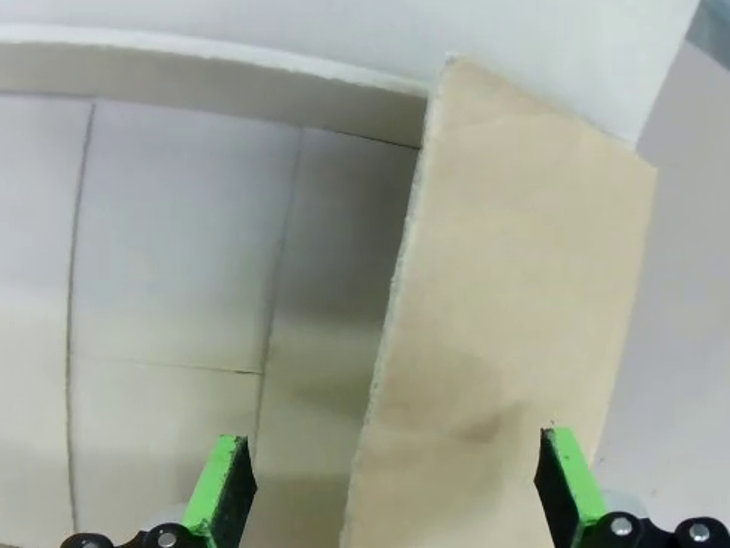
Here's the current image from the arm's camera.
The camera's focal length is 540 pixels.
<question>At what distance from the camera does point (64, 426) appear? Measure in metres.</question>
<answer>About 0.24m</answer>
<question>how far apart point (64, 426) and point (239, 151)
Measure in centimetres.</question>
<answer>About 17cm</answer>
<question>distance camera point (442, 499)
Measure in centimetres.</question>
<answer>About 15cm</answer>
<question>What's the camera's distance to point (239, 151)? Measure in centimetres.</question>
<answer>About 25cm</answer>
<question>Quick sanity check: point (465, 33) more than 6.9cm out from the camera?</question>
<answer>Yes</answer>
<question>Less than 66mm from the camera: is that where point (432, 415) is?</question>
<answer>No</answer>
